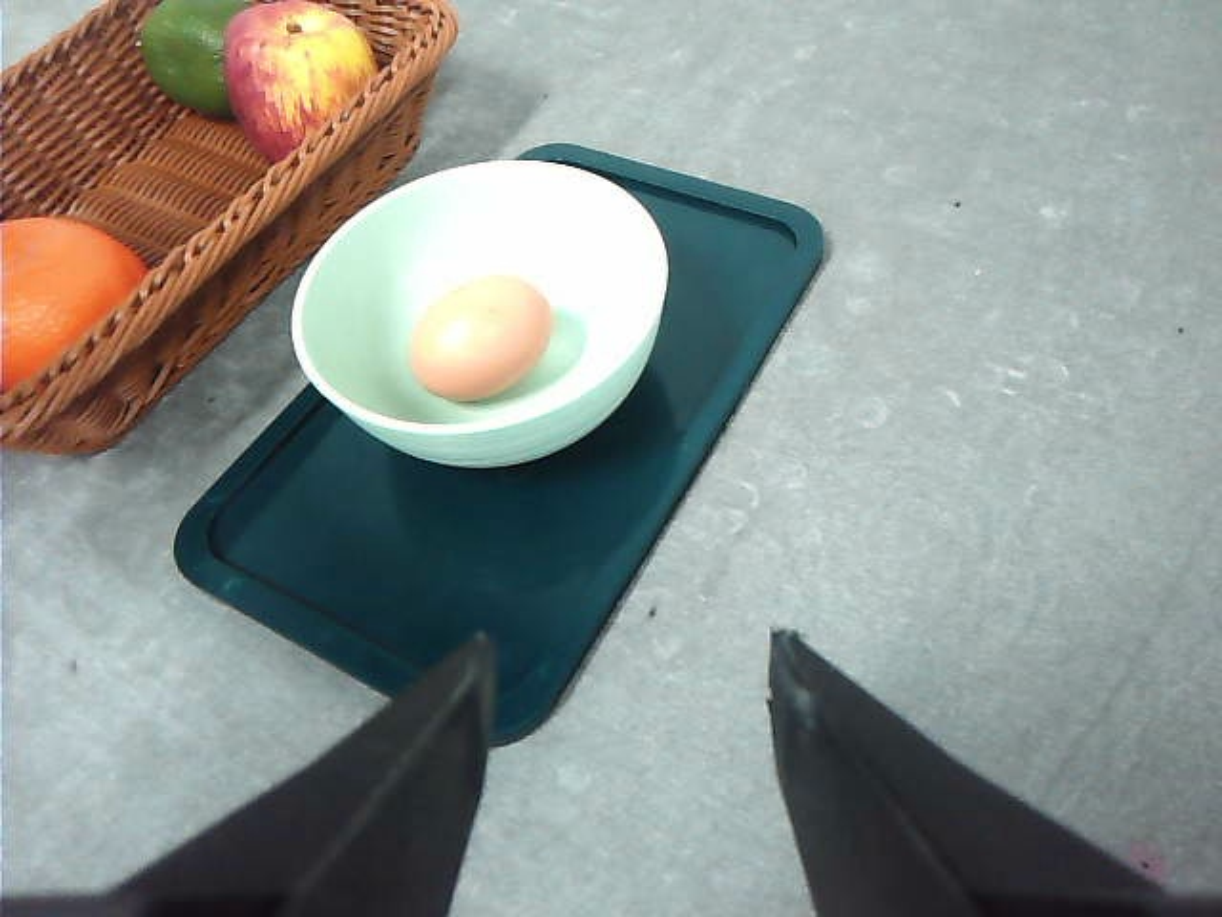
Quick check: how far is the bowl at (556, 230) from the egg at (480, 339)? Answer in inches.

Around 2.2 inches.

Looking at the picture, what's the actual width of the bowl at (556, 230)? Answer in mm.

roughly 128 millimetres

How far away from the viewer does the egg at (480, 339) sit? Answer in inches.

Around 12.8 inches.

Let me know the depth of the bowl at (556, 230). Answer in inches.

That's 13.6 inches.

